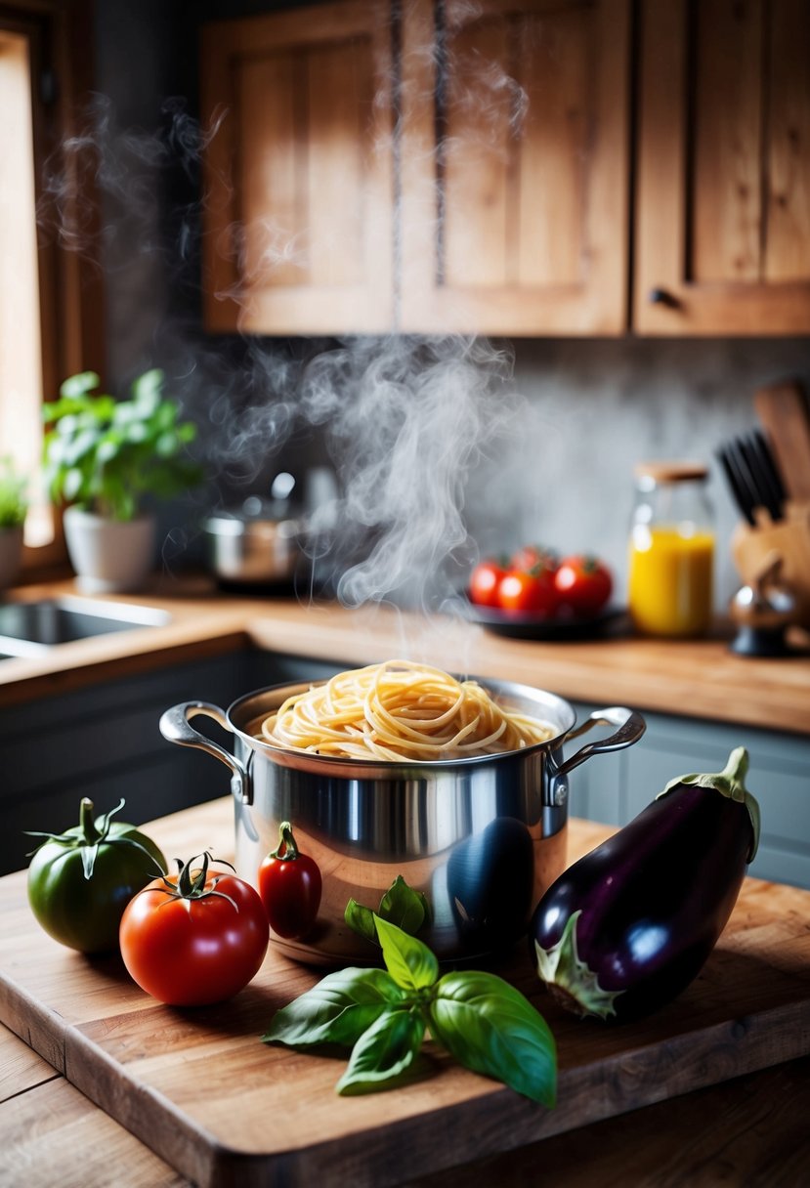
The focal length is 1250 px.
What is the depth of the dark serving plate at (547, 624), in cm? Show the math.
Edges: (469, 619), (629, 620)
True size ≈ 32.0 cm
Apparent size = √((629 - 469)² + (620 - 619)²) = 160 px
Distance from the camera = focal length × true size / apparent size = 1250 × 32.0 / 160 = 250.0 cm
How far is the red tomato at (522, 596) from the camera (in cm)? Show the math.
Edges: (497, 593), (554, 593)
True size ≈ 11.6 cm
Apparent size = 554 - 497 = 57 px
Distance from the camera = focal length × true size / apparent size = 1250 × 11.6 / 57 = 254.4 cm
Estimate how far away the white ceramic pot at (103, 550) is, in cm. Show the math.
Edges: (66, 541), (155, 541)
True size ≈ 21.0 cm
Apparent size = 155 - 66 = 89 px
Distance from the camera = focal length × true size / apparent size = 1250 × 21.0 / 89 = 294.9 cm
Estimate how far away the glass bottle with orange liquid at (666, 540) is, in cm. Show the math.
Edges: (671, 462), (671, 637)
True size ≈ 35.6 cm
Apparent size = 637 - 462 = 175 px
Distance from the camera = focal length × true size / apparent size = 1250 × 35.6 / 175 = 254.3 cm
